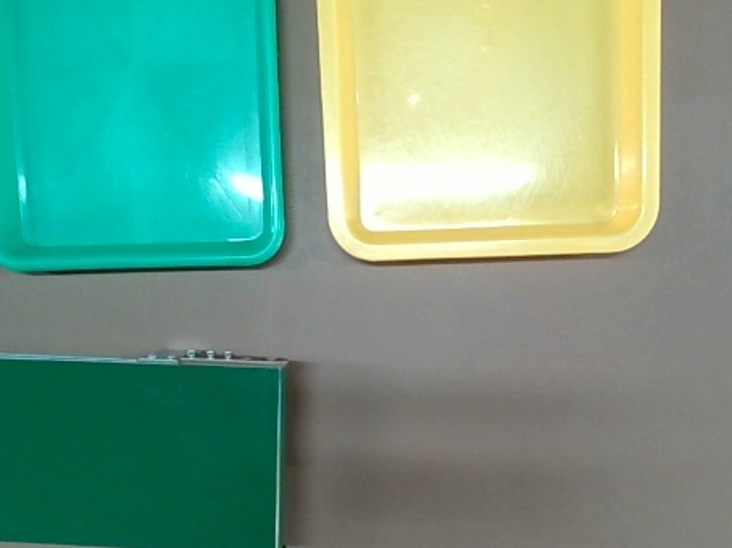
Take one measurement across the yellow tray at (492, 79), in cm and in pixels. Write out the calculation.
Actual size ≈ 26.6 cm
Edges: (324, 107), (658, 107)
Size in the image = 658 - 324 = 334 px
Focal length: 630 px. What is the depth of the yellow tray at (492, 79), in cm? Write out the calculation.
Distance = focal length × actual size / size in the image = 630 × 26.6 / 334 = 50.2 cm
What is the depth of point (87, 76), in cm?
52.0
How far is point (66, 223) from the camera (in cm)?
53.4
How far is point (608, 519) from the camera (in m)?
0.551
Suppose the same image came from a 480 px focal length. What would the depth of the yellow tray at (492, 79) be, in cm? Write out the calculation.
Distance = focal length × actual size / size in the image = 480 × 26.6 / 334 = 38.2 cm
